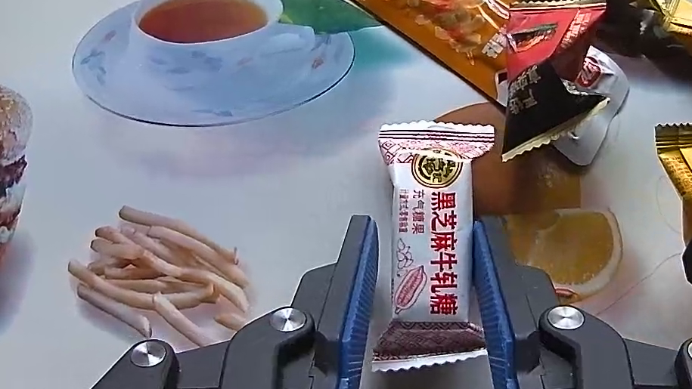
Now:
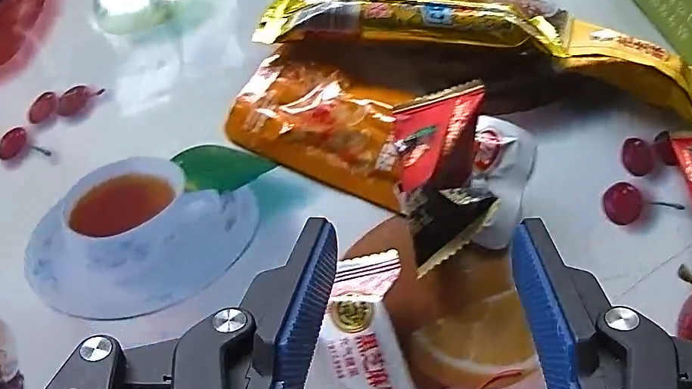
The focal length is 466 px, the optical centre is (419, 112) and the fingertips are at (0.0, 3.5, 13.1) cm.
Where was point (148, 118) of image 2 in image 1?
out of view
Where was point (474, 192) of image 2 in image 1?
[581, 89]
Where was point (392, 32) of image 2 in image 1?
out of view
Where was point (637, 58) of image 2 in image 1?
out of view
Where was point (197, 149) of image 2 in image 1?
out of view
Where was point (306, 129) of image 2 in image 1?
out of view
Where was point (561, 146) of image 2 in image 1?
[649, 97]
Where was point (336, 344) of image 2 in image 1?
[409, 195]
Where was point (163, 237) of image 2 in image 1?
[241, 58]
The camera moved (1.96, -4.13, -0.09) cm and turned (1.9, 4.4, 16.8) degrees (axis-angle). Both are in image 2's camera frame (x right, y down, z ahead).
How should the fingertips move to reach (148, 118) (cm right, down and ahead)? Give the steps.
Same point in image 1: out of view, so can't triangulate
Estimated depth ≈ 18.1 cm
Right of the camera ≈ -12.0 cm
Down from the camera ≈ 0.2 cm
From the fingertips = (right, down, depth) - fingertips = (-12.0, 0.2, 18.1) - (0.0, 3.5, 13.1) = (-12.0, -3.3, 5.0) cm
If I closed now, would that point be between the fingertips? no
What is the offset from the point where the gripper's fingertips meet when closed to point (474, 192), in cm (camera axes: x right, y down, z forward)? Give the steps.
Same point in image 1: (581, 89)
Lens distortion: small
Corrected for the turn = (581, 89) rotated by (-1.9, -4.4, -16.8) degrees = (531, 65)
Disparity in y = 65 - 192 = -127 px
Pixels from centre = 65 - 112 = -47 px
Depth = (focal length * move down - pixels from centre * move ahead) / disparity = (466 * (-4.13) - (-47) * (-0.09)) / (-127) = (-1924.58 - 4.23) / (-127) = -1928.81 / (-127) = 15.2 cm
Right of the camera = (x - centre x) * depth / focal length = (474 - 419) * 15.2 / 466 = 1.8 cm
Down from the camera = (y - centre y) * depth / focal length = (192 - 112) * 15.2 / 466 = 2.6 cm
From the fingertips = (right, down, depth) - fingertips = (1.8, 2.6, 15.2) - (0.0, 3.5, 13.1) = (1.8, -0.9, 2.1) cm
If I closed now, would that point be between the fingertips? no
